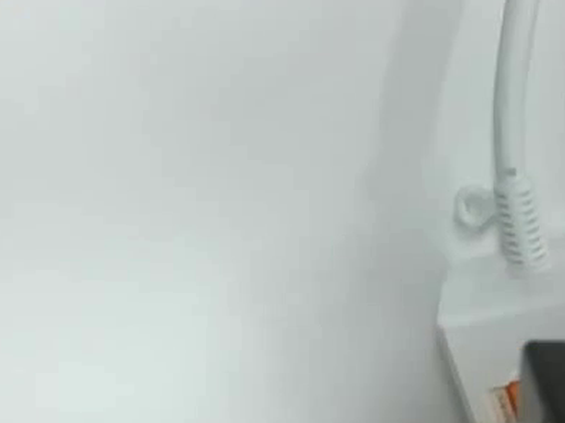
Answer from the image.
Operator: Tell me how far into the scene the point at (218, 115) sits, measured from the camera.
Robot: 13.4 inches
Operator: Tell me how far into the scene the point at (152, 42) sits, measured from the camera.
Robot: 13.2 inches
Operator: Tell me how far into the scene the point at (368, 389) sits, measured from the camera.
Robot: 14.7 inches
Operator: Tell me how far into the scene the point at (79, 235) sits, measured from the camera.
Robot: 14.6 inches
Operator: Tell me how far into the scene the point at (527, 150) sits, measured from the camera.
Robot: 12.9 inches
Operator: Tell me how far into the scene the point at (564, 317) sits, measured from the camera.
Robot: 12.5 inches
